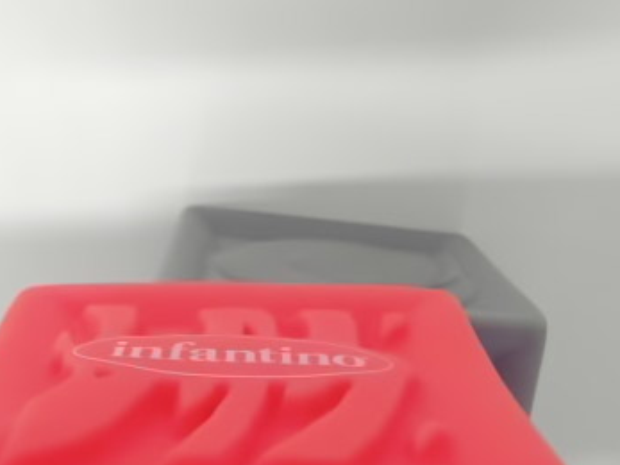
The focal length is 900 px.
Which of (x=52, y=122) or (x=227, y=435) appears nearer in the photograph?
(x=227, y=435)

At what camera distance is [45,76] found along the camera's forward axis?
0.538 feet

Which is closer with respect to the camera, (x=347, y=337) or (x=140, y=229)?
(x=347, y=337)

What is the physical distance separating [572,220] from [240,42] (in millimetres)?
70

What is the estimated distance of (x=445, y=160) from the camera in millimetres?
171

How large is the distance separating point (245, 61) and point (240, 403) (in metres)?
0.096

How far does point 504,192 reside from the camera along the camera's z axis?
173mm

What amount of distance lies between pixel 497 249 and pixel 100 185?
7.6 cm

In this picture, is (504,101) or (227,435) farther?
(504,101)

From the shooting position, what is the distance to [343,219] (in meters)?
0.173

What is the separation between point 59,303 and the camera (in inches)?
3.93

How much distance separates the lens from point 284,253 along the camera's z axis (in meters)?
0.156

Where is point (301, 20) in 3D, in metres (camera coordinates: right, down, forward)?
(-0.002, -0.037, 0.164)

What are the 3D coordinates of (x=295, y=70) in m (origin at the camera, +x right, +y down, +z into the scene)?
(-0.003, -0.029, 0.166)

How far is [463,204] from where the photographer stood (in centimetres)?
17.3

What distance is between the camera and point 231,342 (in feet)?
0.305

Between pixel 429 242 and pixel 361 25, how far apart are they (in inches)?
1.63

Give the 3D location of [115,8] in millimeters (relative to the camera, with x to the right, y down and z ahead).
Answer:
(-35, -40, 162)

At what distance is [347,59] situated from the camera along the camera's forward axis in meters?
0.166

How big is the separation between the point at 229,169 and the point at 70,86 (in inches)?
1.27

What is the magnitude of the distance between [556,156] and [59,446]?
0.123 m
